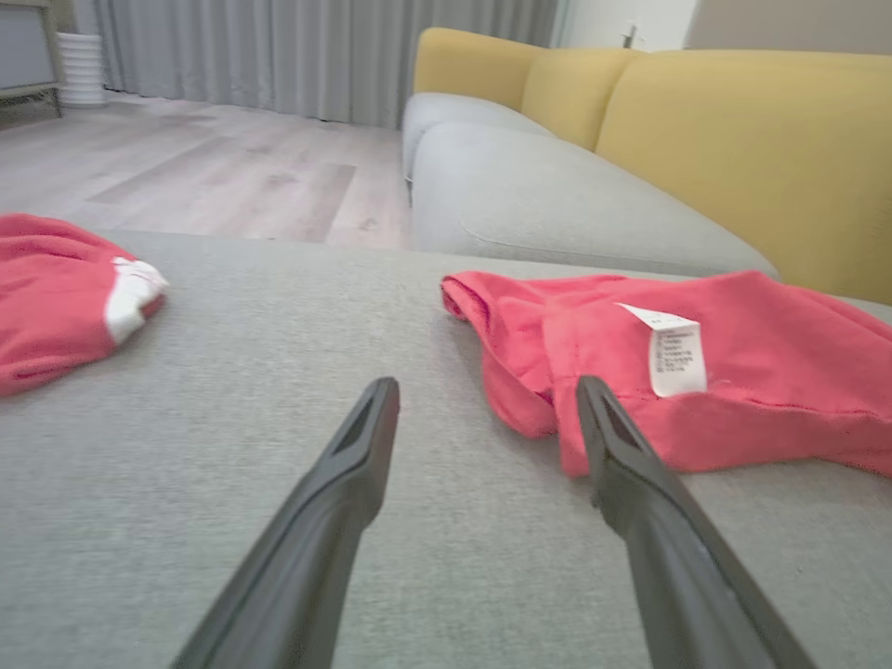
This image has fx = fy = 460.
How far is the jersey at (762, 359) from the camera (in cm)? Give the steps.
Physical size ≈ 9.3 cm
Edge pixels: (751, 464), (771, 279)
Apparent size = sqrt((771 - 751)^2 + (464 - 279)^2) = 186 px
Distance = focal length * physical size / apparent size = 460 * 9.3 / 186 = 23.0 cm
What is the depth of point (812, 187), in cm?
74.2
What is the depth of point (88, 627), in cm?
12.7
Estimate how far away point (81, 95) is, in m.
2.38
